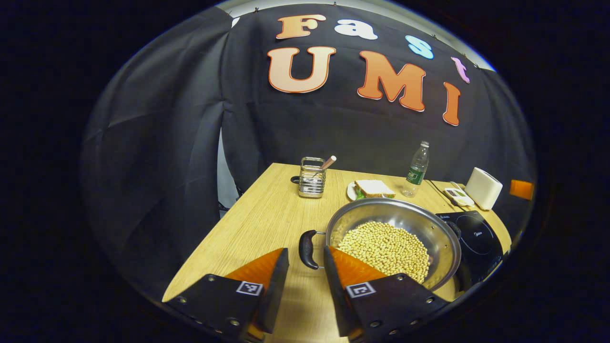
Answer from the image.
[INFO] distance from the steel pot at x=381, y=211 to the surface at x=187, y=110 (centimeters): 78.0
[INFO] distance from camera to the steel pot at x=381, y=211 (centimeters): 30.5
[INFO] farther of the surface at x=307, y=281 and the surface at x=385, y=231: surface at x=385, y=231
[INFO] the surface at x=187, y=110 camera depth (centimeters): 43.2
